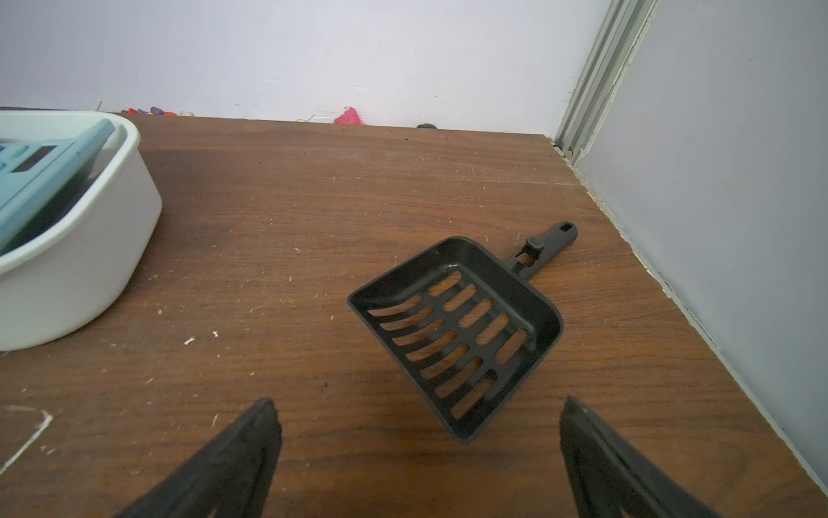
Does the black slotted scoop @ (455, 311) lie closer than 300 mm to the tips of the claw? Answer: yes
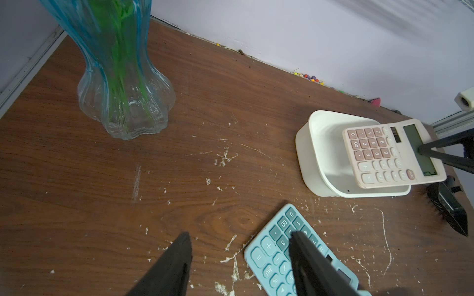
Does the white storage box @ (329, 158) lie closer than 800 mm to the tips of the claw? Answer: yes
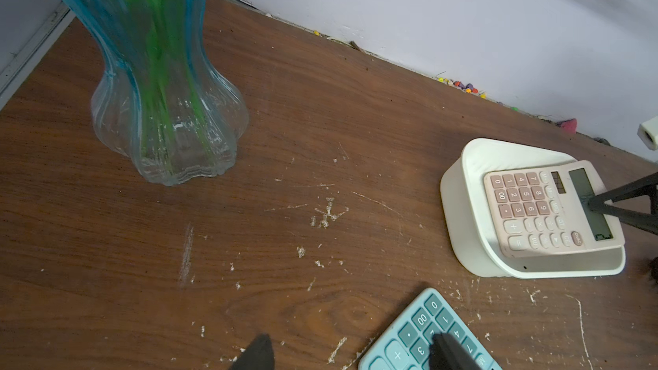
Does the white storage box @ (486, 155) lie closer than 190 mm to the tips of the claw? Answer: no
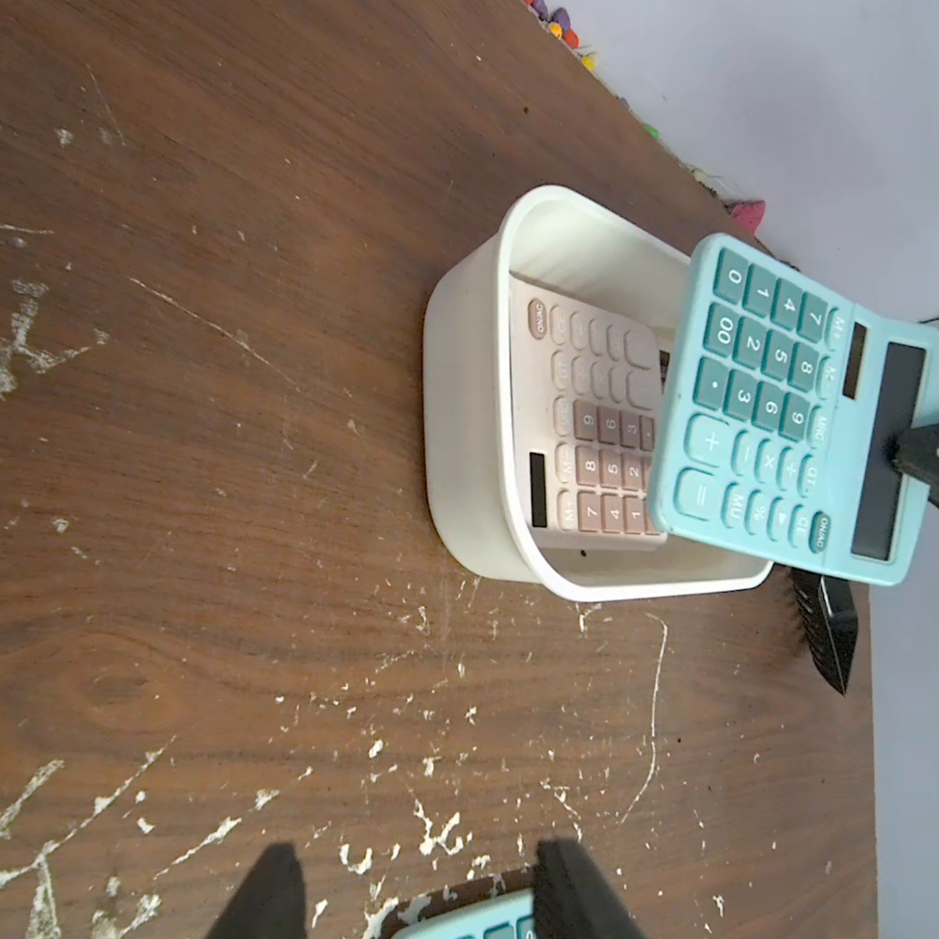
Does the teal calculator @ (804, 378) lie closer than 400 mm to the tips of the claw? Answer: yes
